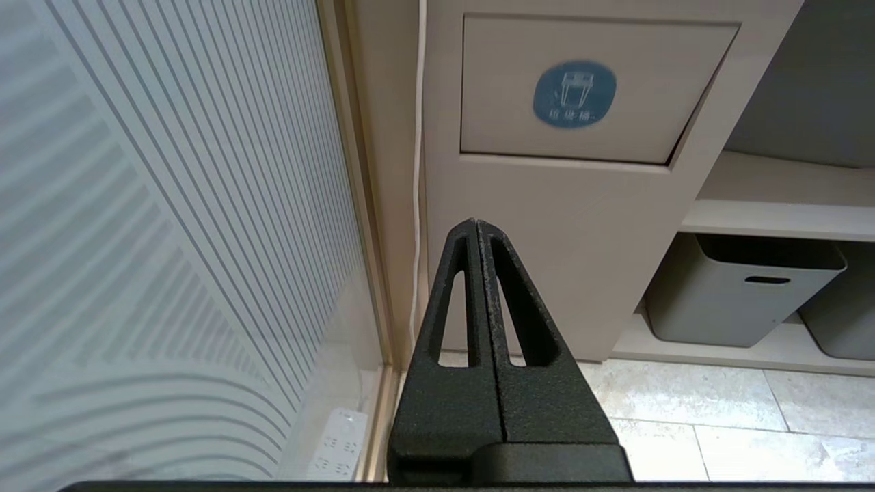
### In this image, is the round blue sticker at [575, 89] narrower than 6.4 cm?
No.

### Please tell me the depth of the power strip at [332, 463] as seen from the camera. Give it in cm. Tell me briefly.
About 59.0 cm.

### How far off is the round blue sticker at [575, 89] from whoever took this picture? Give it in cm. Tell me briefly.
Roughly 56.6 cm.

